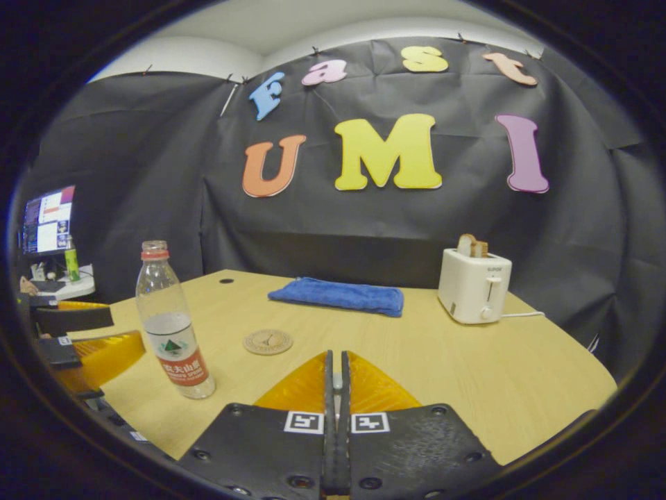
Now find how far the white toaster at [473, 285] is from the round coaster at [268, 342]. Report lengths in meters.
0.411 m
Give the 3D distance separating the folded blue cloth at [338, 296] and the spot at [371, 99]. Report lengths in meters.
0.769 m
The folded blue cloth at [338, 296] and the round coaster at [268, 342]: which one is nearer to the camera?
the round coaster
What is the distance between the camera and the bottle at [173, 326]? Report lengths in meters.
0.166 m
